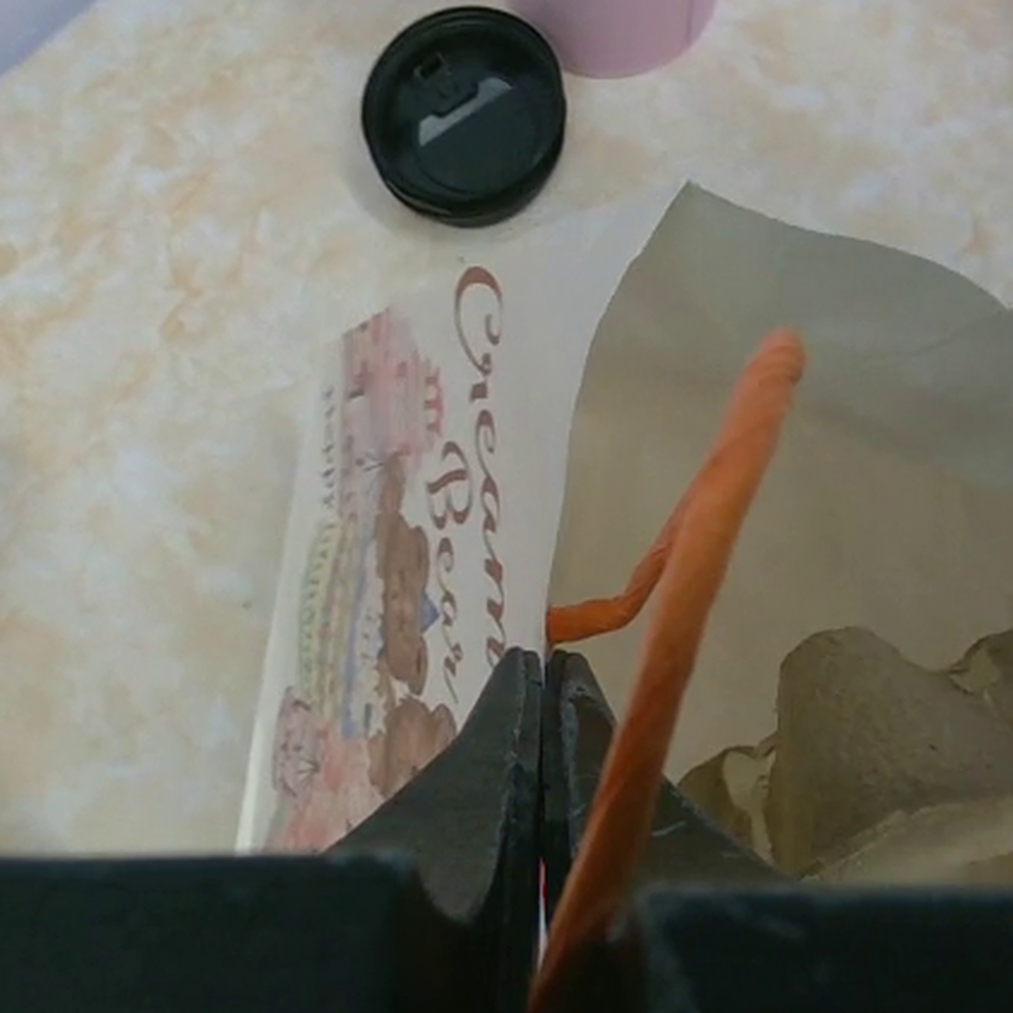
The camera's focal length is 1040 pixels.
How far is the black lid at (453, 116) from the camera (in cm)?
47.4
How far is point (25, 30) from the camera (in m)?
0.53
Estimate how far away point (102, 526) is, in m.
0.47
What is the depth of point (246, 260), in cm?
49.7
